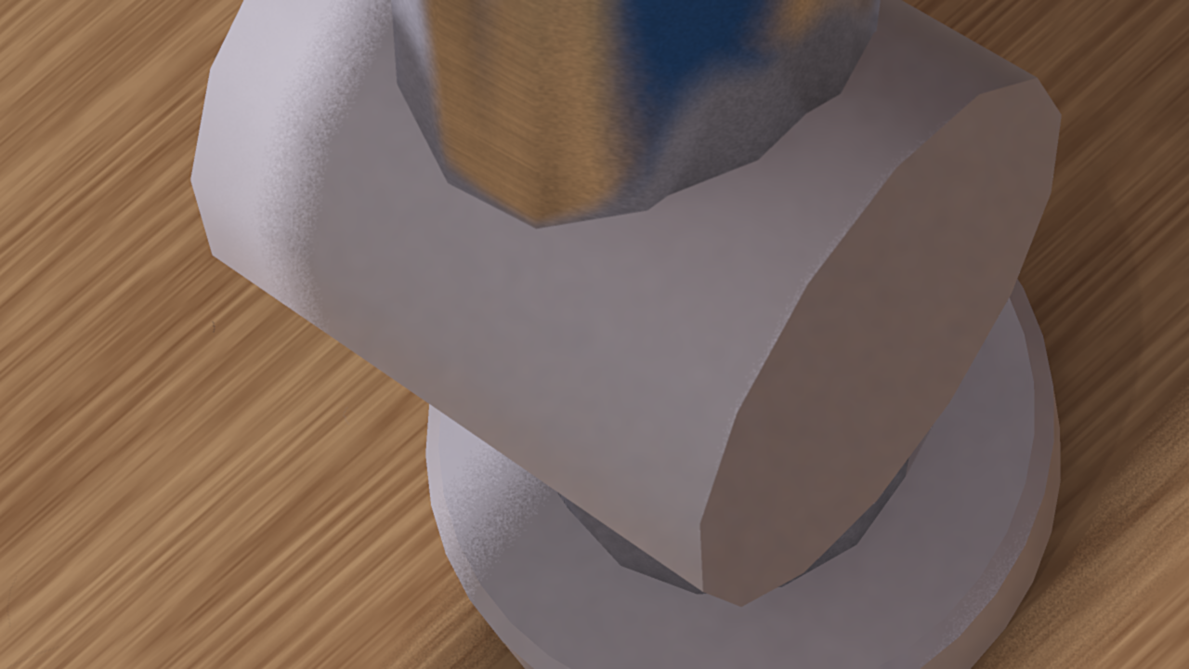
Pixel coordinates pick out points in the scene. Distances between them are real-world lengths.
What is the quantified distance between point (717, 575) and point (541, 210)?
2.90 inches

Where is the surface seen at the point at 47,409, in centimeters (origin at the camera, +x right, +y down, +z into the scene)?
(-13.6, 1.9, 72.4)

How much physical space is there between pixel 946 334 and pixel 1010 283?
0.024m

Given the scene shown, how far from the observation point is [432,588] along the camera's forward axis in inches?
27.02

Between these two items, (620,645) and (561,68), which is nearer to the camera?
(561,68)

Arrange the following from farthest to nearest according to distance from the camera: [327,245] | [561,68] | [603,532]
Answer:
[603,532], [327,245], [561,68]

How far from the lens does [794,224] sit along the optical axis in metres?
0.470

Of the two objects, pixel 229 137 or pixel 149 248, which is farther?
pixel 149 248

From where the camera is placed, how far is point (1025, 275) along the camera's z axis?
686 millimetres

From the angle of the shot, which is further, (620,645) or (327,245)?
(620,645)

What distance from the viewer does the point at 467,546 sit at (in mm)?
651

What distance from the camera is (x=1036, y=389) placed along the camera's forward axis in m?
0.638

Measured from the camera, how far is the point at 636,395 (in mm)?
483

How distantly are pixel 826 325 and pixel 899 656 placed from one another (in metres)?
0.157

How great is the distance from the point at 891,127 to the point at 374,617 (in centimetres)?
25.3

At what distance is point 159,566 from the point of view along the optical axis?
27.66 inches

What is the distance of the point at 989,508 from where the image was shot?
630mm

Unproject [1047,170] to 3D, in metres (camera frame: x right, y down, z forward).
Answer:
(0.084, -0.030, 0.538)

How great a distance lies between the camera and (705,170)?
0.474 m

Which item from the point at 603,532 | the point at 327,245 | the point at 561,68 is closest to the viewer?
the point at 561,68

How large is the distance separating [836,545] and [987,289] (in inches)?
3.89

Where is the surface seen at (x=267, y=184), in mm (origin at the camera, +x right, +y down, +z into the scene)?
(-58, -27, 518)

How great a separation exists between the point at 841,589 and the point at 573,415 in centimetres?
15.3
